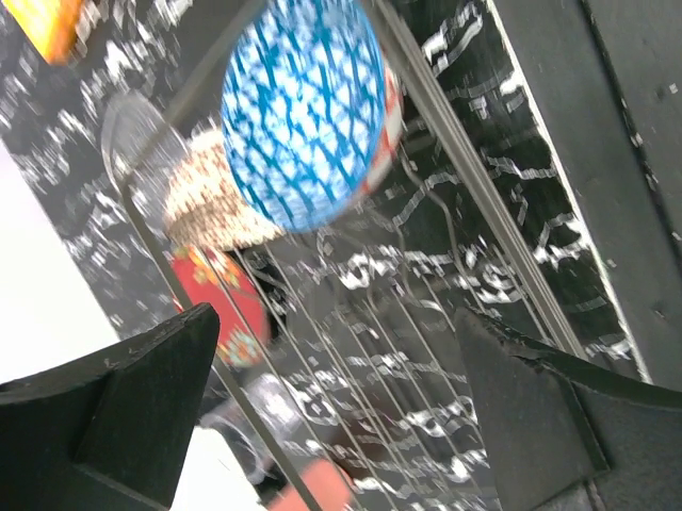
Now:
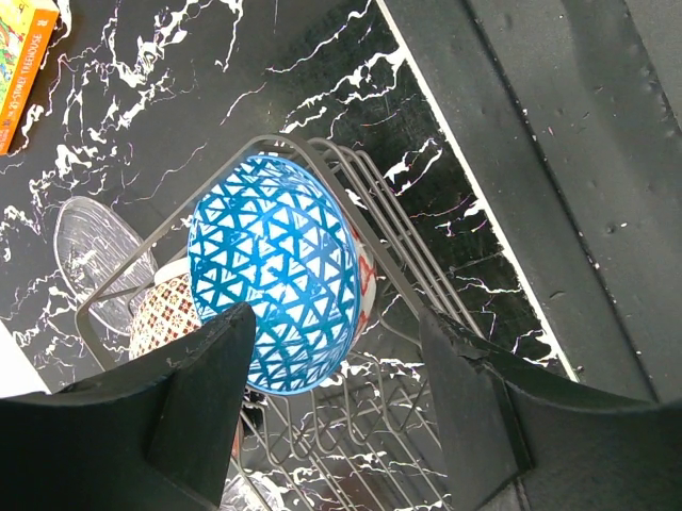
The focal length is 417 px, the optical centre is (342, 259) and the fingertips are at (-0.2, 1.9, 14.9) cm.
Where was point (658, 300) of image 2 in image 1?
out of view
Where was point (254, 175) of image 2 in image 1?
[288, 15]
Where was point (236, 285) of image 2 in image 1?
[267, 143]
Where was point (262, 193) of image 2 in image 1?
[296, 42]
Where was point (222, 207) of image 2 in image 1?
[256, 54]
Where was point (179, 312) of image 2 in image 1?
[213, 171]
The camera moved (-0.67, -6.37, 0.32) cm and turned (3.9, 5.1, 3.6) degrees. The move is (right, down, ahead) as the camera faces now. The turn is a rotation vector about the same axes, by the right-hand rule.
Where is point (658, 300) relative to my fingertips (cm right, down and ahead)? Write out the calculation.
In image 1: out of view, so can't triangulate
Depth by eye ≈ 23.8 cm
Right of the camera ≈ 18.3 cm
Down from the camera ≈ 2.4 cm
Offset = (right, down, depth) - fingertips = (18.3, 2.4, 23.8) - (-0.2, 1.9, 14.9) = (18.5, 0.5, 8.9) cm
Between the fingers? no
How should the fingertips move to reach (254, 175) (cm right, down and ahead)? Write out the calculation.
In image 1: (288, 15)
Lens distortion: small
Without the rotation = (288, 15) rotated by (-3.9, -5.1, -3.6) degrees = (238, 53)
Disparity in y = 53 - 175 = -122 px
Pixels from centre = 53 - 259 = -206 px
Depth = (focal length * move down - pixels from centre * move ahead) / disparity = (417 * (-6.37) - (-206) * 0.32) / (-122) = (-2656.29 - (-65.92)) / (-122) = -2590.37 / (-122) = 21.2 cm
Right of the camera = (x - centre x) * depth / focal length = (254 - 342) * 21.2 / 417 = -4.5 cm
Down from the camera = (y - centre y) * depth / focal length = (175 - 259) * 21.2 / 417 = -4.3 cm
Offset = (right, down, depth) - fingertips = (-4.5, -4.3, 21.2) - (-0.2, 1.9, 14.9) = (-4.3, -6.2, 6.3) cm
Between the fingers? no
